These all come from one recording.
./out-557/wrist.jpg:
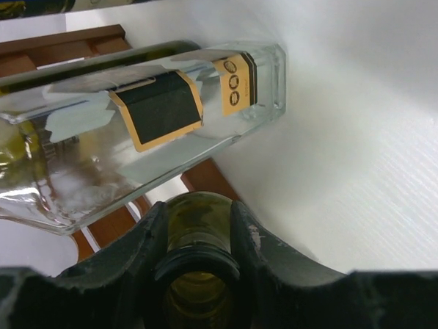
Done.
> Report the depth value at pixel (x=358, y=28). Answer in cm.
20.0cm.
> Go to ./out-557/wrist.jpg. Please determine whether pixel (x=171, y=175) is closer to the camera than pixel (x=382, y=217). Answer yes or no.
Yes.
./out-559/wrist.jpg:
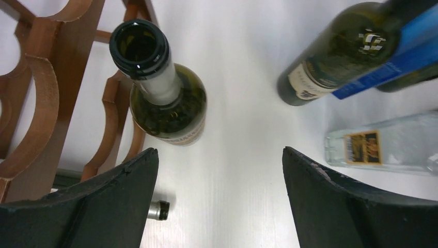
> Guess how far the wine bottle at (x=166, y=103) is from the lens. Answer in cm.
17.3cm.
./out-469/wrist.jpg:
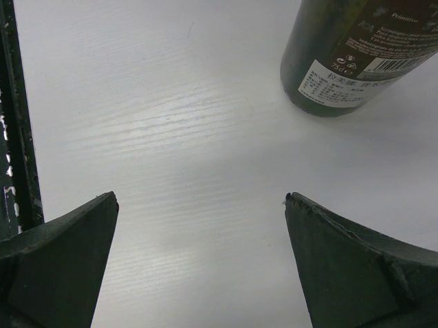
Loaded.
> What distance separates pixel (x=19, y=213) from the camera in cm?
24.4cm.
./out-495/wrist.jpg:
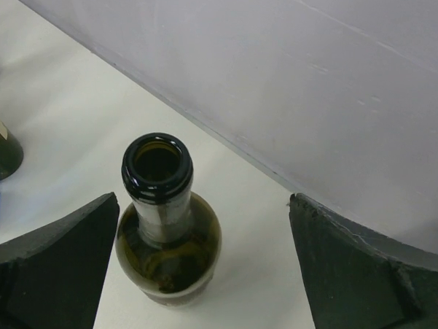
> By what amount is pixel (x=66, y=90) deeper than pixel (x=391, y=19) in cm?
25.5cm.
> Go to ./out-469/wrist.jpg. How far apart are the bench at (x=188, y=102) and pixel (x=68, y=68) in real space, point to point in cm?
11.5cm.
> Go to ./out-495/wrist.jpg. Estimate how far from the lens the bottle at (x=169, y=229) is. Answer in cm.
15.5cm.
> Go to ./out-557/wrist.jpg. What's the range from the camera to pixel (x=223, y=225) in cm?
13.2cm.
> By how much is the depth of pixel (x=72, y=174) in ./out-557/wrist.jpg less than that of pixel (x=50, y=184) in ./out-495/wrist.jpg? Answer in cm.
27.6cm.
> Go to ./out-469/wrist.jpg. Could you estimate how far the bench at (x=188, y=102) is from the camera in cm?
24.9cm.
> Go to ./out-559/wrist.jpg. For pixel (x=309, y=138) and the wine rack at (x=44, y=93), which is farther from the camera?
Pixel (x=309, y=138).
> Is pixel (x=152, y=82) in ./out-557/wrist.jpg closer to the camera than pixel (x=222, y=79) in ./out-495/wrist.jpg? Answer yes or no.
Yes.
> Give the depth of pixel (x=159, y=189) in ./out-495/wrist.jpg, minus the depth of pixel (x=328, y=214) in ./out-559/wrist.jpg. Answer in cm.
3.4cm.
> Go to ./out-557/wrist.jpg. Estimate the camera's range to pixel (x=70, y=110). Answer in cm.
14.0cm.
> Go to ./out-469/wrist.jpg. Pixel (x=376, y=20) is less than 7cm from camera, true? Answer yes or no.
No.
